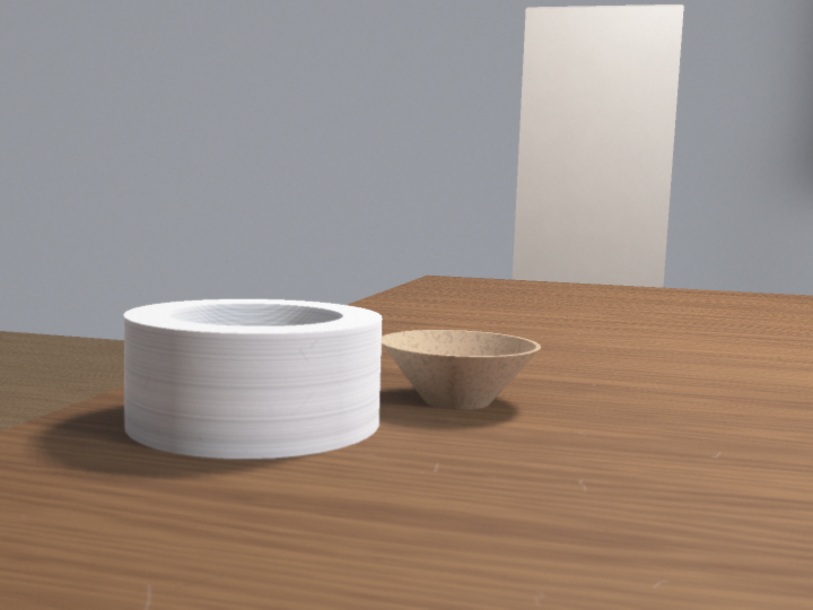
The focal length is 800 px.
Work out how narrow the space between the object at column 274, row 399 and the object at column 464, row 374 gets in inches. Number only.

0.4

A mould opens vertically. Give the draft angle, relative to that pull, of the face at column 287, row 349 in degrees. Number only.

0

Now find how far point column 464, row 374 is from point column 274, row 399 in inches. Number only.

4.1

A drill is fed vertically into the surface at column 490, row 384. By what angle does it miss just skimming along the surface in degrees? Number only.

39

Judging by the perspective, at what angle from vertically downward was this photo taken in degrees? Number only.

83

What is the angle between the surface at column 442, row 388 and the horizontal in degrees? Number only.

51

